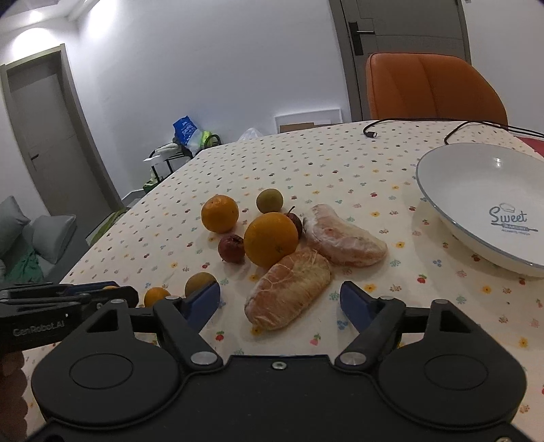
How far away does point (303,140) sit from the point where this was shot, in millimetres? Use a full sentence.

Point (303,140) appears at a camera distance of 450 mm.

Camera distance of point (494,271), in millimetres? Use a full sentence.

The camera sees point (494,271) at a depth of 136 mm.

closest to cam between point (346,16) and point (348,258)? Use a full sentence.

Checking point (346,16) against point (348,258), the one with less depth is point (348,258).

What's the camera depth reading for point (208,74), in millimetres? Use a full sentence.

From the lens, point (208,74) is about 1568 mm away.

the depth at point (180,372), in millimetres? Use a full sentence.

The depth of point (180,372) is 51 mm.

Estimate the distance from the camera to point (483,119). Give it in millimetres. Use a full sentence.

The image puts point (483,119) at a depth of 495 mm.

